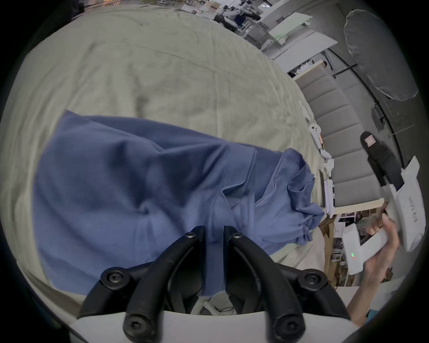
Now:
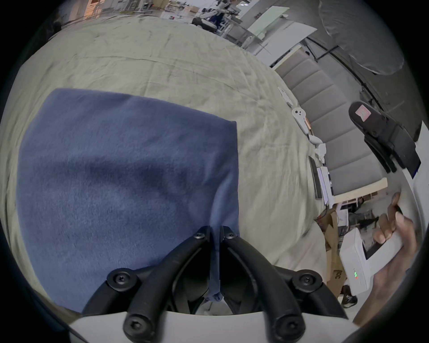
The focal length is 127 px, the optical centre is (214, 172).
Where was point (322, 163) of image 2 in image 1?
[329, 177]
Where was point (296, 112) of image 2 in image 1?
[313, 128]
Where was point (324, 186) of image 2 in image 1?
[327, 197]
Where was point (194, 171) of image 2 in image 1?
[256, 179]
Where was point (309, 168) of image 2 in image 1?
[318, 181]
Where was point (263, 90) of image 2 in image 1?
[289, 106]
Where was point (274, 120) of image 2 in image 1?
[297, 137]
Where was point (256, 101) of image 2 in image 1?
[285, 119]
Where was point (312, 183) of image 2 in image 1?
[320, 194]
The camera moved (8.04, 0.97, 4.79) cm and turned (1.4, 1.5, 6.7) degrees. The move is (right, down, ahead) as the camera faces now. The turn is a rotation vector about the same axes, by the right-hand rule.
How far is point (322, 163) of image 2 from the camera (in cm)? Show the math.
In image 1: (329, 177)
Lens distortion: too large to triangulate
Estimated depth: about 53.8 cm
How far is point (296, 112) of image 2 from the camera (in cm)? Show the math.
In image 1: (313, 128)
Lens distortion: too large to triangulate
Estimated depth: about 46.9 cm
